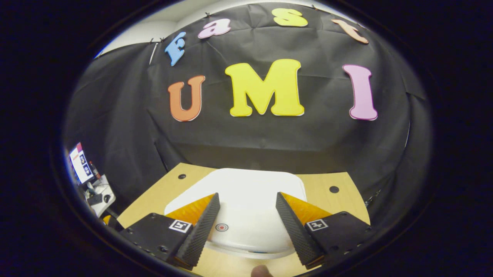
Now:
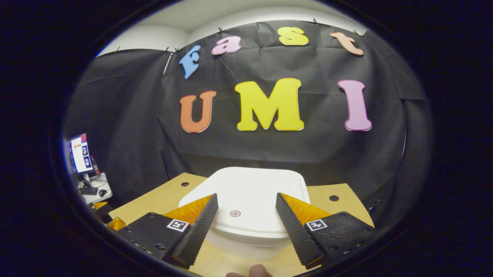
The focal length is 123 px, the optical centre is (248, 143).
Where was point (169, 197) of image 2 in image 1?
[168, 193]
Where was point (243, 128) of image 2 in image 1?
[236, 113]
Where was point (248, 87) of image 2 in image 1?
[240, 69]
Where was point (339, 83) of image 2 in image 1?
[344, 67]
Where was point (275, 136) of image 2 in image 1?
[272, 123]
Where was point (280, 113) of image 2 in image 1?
[277, 97]
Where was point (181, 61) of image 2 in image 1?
[166, 49]
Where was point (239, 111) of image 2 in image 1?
[231, 95]
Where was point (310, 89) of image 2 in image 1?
[311, 71]
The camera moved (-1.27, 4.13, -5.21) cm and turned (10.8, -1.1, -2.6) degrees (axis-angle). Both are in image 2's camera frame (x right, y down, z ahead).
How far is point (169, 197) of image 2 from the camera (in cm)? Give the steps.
Same point in image 1: (168, 193)
Lens distortion: too large to triangulate
Estimated depth ≈ 52.5 cm
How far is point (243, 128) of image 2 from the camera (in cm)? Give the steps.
Same point in image 1: (236, 113)
Lens distortion: too large to triangulate
Estimated depth ≈ 65.0 cm
